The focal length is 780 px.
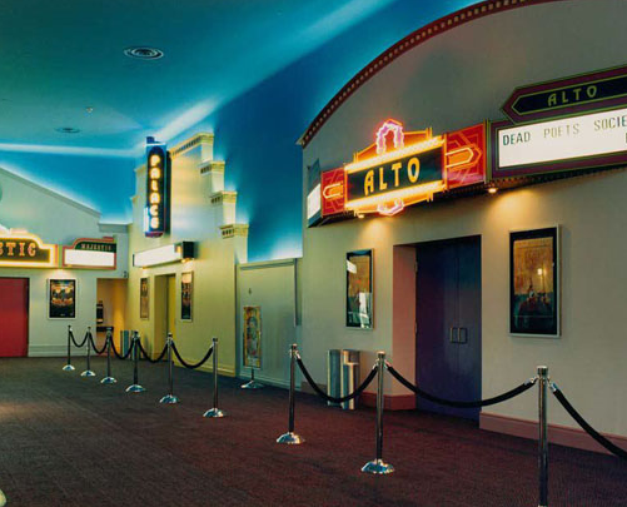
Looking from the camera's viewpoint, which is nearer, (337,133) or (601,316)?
(601,316)

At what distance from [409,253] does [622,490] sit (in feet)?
18.4

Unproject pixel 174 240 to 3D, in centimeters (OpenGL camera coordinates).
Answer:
(-370, 33, -2071)

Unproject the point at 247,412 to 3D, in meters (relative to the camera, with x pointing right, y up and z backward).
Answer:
(-0.98, -2.33, -11.46)

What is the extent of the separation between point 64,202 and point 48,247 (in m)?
1.71

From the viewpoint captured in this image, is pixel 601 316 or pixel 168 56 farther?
pixel 168 56

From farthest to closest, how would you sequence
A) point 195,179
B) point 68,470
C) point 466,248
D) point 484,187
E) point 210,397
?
point 195,179, point 210,397, point 466,248, point 484,187, point 68,470

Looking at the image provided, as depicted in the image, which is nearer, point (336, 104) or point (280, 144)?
point (336, 104)

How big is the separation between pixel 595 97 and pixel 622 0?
1022mm

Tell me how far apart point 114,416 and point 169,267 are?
10.3 meters

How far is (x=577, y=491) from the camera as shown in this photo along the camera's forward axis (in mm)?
6784

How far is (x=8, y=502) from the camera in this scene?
6.28m

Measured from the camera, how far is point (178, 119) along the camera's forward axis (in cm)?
2002

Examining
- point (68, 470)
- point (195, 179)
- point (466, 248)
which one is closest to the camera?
point (68, 470)

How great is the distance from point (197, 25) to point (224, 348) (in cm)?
722

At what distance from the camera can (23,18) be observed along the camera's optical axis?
13.0 m

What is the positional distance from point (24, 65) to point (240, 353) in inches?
292

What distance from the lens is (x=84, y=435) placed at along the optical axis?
9488 mm

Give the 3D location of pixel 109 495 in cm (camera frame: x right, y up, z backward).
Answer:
(-173, -204, -656)

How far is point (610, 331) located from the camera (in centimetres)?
831

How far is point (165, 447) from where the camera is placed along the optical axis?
8.65 m

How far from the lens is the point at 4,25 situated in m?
13.3

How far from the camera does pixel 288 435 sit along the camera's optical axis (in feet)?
29.8
